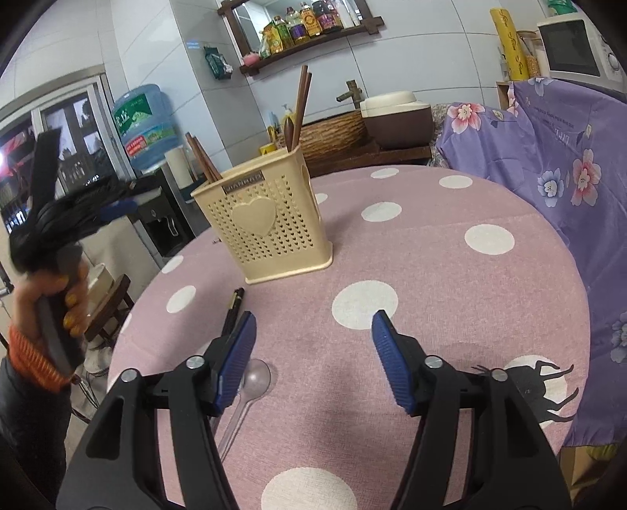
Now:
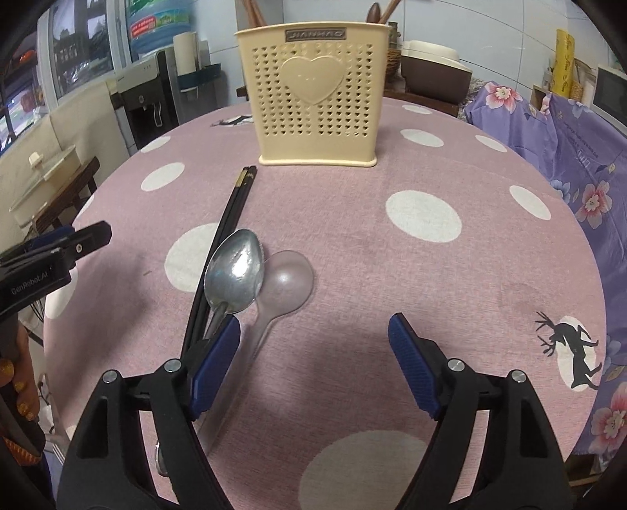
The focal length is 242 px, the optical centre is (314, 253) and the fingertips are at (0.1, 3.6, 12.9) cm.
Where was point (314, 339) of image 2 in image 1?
[273, 412]
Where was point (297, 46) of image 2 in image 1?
[235, 196]
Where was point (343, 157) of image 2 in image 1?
[303, 266]
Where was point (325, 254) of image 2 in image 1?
[284, 355]
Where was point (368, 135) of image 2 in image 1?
[314, 244]
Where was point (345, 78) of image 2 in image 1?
[277, 209]
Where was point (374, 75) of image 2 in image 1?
[297, 199]
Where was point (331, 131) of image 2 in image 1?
[286, 250]
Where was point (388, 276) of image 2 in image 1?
[324, 366]
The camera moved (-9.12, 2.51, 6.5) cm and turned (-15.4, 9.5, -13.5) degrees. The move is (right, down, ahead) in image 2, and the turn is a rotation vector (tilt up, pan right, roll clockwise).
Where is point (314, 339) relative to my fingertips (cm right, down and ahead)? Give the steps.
Match in image 1: (273, 412)
Lens distortion: too large to triangulate
Depth by eye ≈ 12.6 cm
Right of the camera ≈ 0.0 cm
Down from the camera ≈ 4.7 cm
From the fingertips = (right, down, depth) − fingertips = (0.0, 4.7, 12.6) − (0.1, 3.6, 12.9) = (-0.1, 1.1, -0.3) cm
Would the fingertips close on that exact spot? yes
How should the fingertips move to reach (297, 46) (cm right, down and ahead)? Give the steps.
Match in image 1: (235, 196)
Lens distortion: large, but it mostly cancels out here
Corrected for the turn = (235, 196) rotated by (15.4, -9.5, 13.5) degrees = (202, 87)
Disparity in x = 202 − 297 = -95 px
Pixels from centre = 202 − 314 = -112 px
Depth = (focal length × move right − pixels from centre × move ahead) ÷ disparity = (242 × (-9.12) − (-112) × 6.5) ÷ (-95) = (-2207.04 − (-728)) ÷ (-95) = -1479.04 ÷ (-95) = 15.6 cm
Right of the camera ≈ -1.5 cm
Down from the camera ≈ -18.4 cm
From the fingertips = (right, down, depth) − fingertips = (-1.5, -18.4, 15.6) − (0.1, 3.6, 12.9) = (-1.6, -22.0, 2.7) cm
Would the fingertips close on that exact spot? no
